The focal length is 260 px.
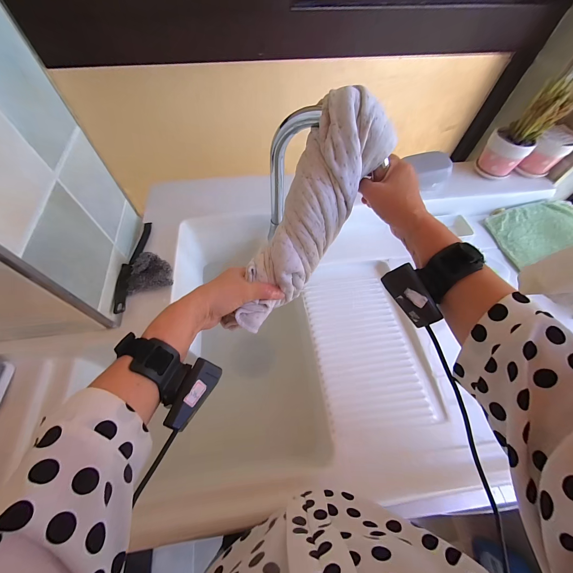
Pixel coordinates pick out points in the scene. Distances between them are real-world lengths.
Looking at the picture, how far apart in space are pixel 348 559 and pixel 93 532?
18.6cm

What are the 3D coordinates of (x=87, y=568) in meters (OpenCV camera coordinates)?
(-0.122, 0.173, 0.159)

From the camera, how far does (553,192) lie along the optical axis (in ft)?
2.27

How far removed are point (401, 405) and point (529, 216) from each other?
2.017 feet

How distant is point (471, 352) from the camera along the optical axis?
249 millimetres

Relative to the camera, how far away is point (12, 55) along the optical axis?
30.9 cm

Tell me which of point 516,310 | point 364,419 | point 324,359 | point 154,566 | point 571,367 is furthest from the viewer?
point 154,566

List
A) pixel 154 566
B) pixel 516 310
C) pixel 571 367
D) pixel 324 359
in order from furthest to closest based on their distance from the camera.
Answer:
pixel 154 566 → pixel 324 359 → pixel 516 310 → pixel 571 367

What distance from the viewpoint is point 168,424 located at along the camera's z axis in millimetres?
244

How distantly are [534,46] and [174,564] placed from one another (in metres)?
1.88

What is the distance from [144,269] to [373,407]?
0.52 metres

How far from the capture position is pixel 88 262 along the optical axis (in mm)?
416

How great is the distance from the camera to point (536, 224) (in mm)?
669

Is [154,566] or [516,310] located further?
[154,566]

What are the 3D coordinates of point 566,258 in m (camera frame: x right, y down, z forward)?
(0.178, -0.018, 0.164)

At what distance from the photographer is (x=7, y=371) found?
436 mm

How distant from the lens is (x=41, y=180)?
33.9 centimetres

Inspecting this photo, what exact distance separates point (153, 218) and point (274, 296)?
0.42 metres

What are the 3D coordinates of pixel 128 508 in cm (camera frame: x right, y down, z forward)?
(-12.4, 17.5, 20.4)

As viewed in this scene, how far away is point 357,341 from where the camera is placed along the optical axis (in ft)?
1.83

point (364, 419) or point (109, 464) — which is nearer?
point (109, 464)

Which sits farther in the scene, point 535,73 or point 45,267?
point 535,73

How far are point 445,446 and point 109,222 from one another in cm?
70.0
